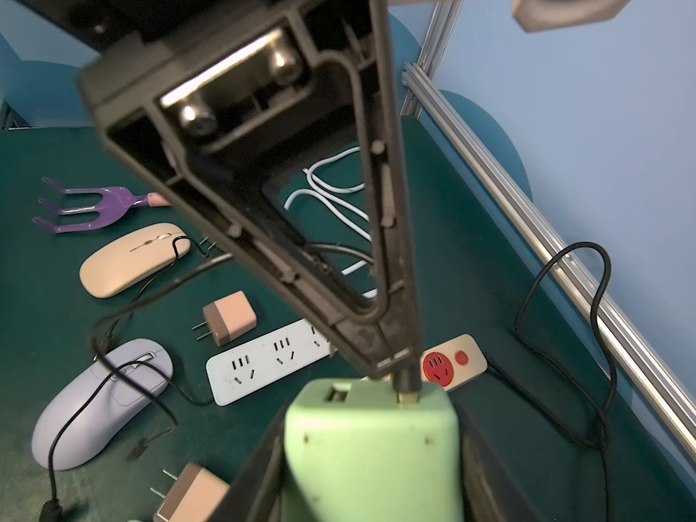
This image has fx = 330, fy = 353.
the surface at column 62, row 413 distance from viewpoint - 302 mm
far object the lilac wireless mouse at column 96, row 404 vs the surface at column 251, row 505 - The lilac wireless mouse at column 96, row 404
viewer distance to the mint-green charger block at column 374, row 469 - 78 mm
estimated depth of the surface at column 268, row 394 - 364 mm
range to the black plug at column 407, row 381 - 87 mm
